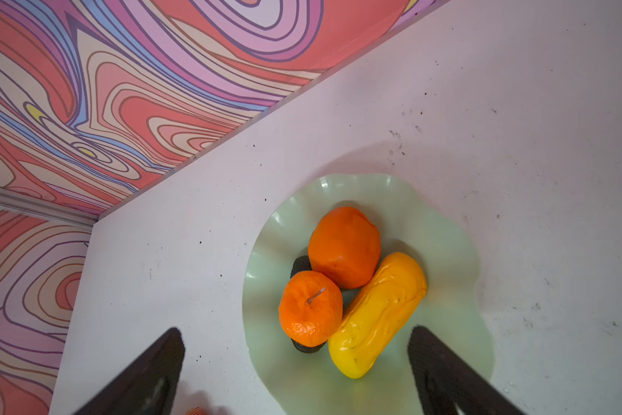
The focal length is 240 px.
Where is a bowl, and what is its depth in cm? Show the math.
Pixel: (303, 379)
Opposite edges: (242, 298), (475, 296)
Span in pixels = √((475 − 242)² + (298 − 296)²) = 233 px
True span ≈ 21.9 cm
Depth = focal length × true span / span in pixels = 240 × 21.9 / 233 = 22.6 cm
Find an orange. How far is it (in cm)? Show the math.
Pixel: (310, 310)
Opposite edges: (283, 290), (337, 327)
Span in pixels = √((337 − 283)² + (327 − 290)²) = 65 px
True span ≈ 5.5 cm
Depth = focal length × true span / span in pixels = 240 × 5.5 / 65 = 20.3 cm
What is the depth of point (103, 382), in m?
0.455
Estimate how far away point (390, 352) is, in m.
0.236
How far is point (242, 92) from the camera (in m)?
0.464
